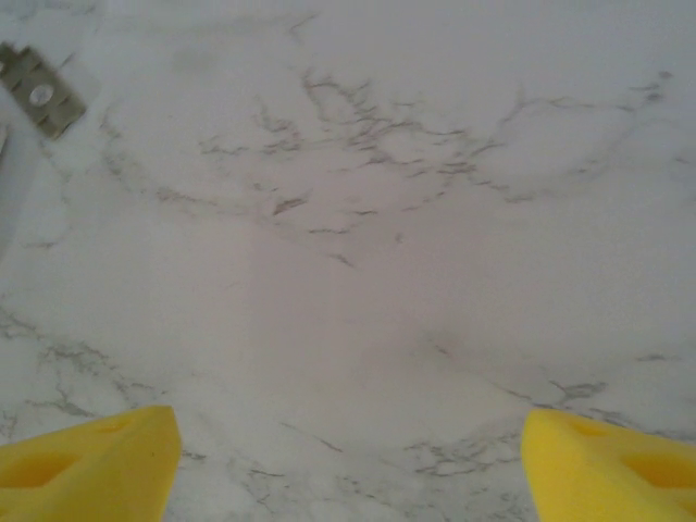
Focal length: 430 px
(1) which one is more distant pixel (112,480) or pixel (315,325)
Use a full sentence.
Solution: In this photo, of pixel (112,480) and pixel (315,325), the more distant one is pixel (315,325).
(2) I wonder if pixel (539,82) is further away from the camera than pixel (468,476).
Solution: Yes
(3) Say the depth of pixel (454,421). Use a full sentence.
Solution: Pixel (454,421) appears at a camera distance of 15.3 centimetres.
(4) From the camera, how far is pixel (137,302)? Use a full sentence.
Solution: The range from the camera to pixel (137,302) is 18.3 centimetres.
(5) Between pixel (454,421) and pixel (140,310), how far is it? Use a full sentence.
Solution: Measured in 3D, the distance from pixel (140,310) to pixel (454,421) is 13.5 centimetres.
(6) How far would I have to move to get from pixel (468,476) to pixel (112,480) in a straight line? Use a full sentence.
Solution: The vector from pixel (468,476) to pixel (112,480) has a length of 11.9 centimetres.
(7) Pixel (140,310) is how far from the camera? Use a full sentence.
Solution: Pixel (140,310) has a depth from the camera of 18.2 centimetres.
